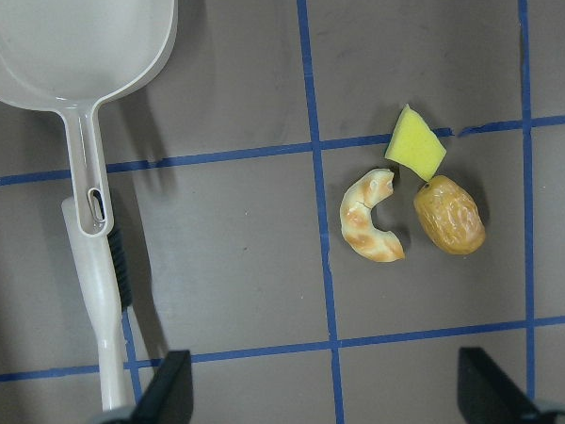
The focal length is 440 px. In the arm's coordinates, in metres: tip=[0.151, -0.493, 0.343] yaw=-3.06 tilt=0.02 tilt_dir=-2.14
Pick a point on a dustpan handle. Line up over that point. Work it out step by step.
Dustpan handle: pixel (85, 146)
Going straight down, the gripper lands at: (300, 226)
Error right in the image ≈ -0.205 m
Error up in the image ≈ 0.094 m
Image right, in the arm's axes = (cos(yaw), sin(yaw)) = (cos(-3.06), sin(-3.06)) = (-0.997, -0.082)
Image up, in the arm's axes = (-sin(yaw), cos(yaw)) = (0.082, -0.997)
Move = error right × image right + error up × image up = -0.205 × (-0.997, -0.082) + 0.094 × (0.082, -0.997) = (0.212, -0.077) m
Goal = tip + move = (0.151, -0.493) + (0.212, -0.077) = (0.363, -0.570) m
Length of the move = √(0.212² + (-0.077)²) = 0.226 m
Lined up already (within 0.02 m)? 0.226 ≥ 0.02, so no
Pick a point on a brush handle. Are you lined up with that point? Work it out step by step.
Brush handle: pixel (91, 252)
Going straight down, the gripper lands at: (300, 226)
Error right in the image ≈ -0.216 m
Error up in the image ≈ -0.012 m
Image right, in the arm's axes = (cos(yaw), sin(yaw)) = (cos(-3.06), sin(-3.06)) = (-0.997, -0.082)
Image up, in the arm's axes = (-sin(yaw), cos(yaw)) = (0.082, -0.997)
Move = error right × image right + error up × image up = -0.216 × (-0.997, -0.082) + (-0.012) × (0.082, -0.997) = (0.214, 0.030) m
Goal = tip + move = (0.151, -0.493) + (0.214, 0.030) = (0.365, -0.463) m
Length of the move = √(0.214² + 0.030²) = 0.216 m
Lined up (within 0.02 m)? 0.216 ≥ 0.02, so no
